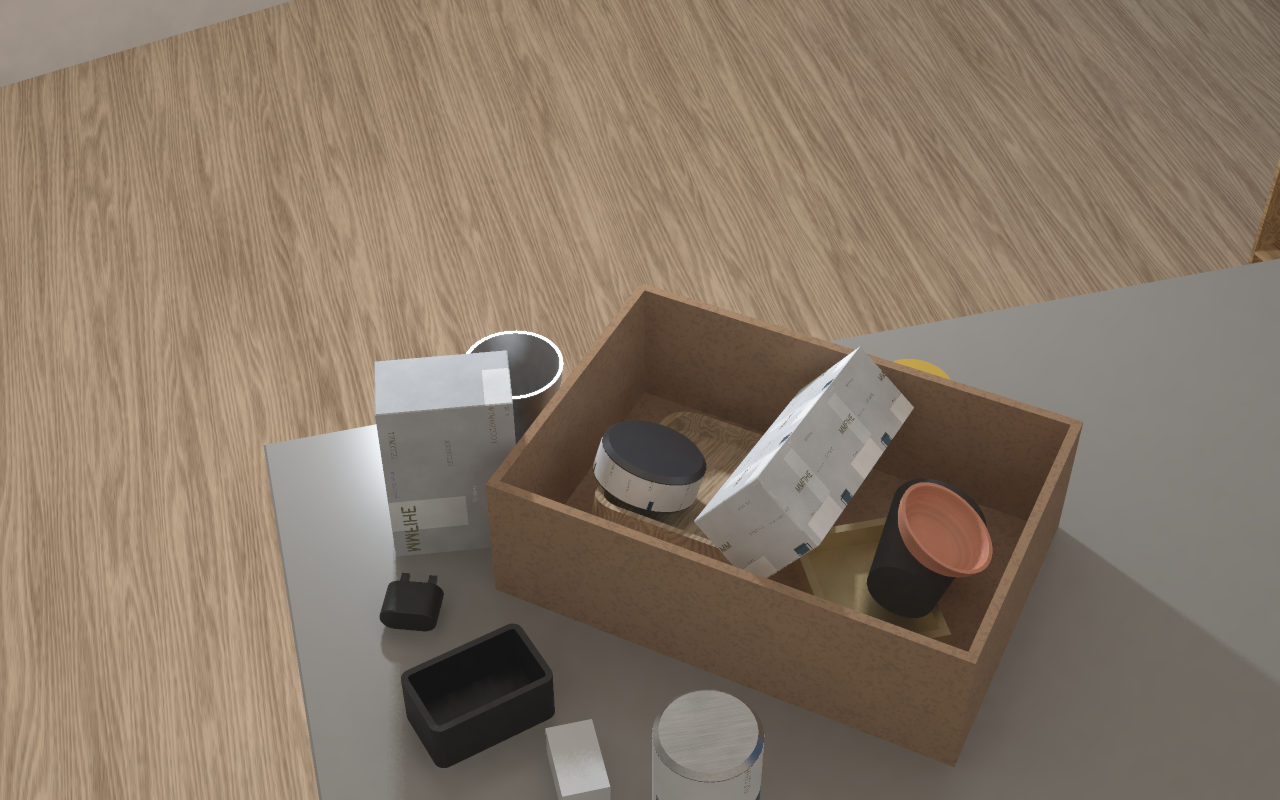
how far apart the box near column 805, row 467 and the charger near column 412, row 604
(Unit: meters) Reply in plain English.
A string stretched from the box near column 805, row 467 to the charger near column 412, row 604 would measure 0.32 m.

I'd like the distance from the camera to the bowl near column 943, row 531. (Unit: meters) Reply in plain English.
The distance between the lens and the bowl near column 943, row 531 is 1.33 m.

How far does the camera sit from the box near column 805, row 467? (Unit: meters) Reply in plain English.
The range from the camera to the box near column 805, row 467 is 1.28 m.

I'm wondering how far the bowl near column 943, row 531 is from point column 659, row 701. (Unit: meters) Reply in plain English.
As the crow flies, point column 659, row 701 to the bowl near column 943, row 531 is 0.25 m.

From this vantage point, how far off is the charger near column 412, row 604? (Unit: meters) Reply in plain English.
The charger near column 412, row 604 lies at roughly 1.35 m from the camera.

